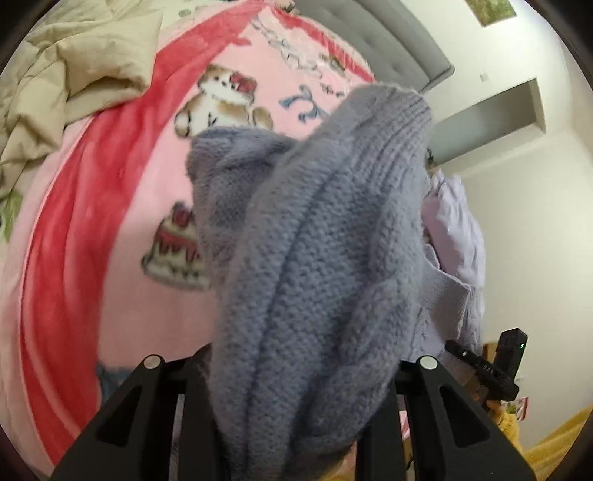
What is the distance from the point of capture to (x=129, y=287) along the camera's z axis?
0.594ft

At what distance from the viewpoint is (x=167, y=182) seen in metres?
0.239

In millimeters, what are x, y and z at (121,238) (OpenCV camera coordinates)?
(-181, -11, 190)

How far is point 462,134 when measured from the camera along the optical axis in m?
2.755

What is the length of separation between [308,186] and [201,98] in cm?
37.6

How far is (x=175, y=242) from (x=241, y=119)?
0.251 m

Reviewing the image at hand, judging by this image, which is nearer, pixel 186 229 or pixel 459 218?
pixel 186 229

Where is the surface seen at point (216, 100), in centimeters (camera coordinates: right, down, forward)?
(-13.5, -25.9, 31.9)

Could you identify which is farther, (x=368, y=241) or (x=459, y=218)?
(x=459, y=218)

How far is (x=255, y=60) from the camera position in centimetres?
42.3

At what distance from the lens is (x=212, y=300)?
237 millimetres

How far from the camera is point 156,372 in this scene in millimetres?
62

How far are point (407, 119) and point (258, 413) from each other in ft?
0.343

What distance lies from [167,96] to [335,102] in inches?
20.98

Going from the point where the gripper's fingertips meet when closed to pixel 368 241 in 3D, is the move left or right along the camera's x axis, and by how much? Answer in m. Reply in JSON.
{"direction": "right", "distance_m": 0.021}

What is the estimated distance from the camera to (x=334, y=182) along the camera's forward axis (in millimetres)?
60

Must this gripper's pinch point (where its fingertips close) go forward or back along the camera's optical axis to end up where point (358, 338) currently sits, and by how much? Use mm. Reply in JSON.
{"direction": "back", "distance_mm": 75}

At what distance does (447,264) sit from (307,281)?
626mm

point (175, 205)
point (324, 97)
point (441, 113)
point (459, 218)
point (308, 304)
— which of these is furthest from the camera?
point (441, 113)

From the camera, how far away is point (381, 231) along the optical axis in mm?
60

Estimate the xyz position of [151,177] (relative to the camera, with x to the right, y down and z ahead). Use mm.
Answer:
(-172, -87, 228)

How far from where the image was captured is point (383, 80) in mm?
1200

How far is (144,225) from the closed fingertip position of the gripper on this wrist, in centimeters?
19.0

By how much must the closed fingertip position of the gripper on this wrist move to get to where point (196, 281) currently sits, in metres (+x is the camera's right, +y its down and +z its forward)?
(-0.105, 0.000, 0.101)

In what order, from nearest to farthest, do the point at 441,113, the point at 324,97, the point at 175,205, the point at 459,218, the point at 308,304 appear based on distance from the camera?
the point at 308,304 → the point at 175,205 → the point at 459,218 → the point at 324,97 → the point at 441,113

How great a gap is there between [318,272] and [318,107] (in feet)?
1.983

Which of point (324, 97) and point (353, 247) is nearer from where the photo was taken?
point (353, 247)
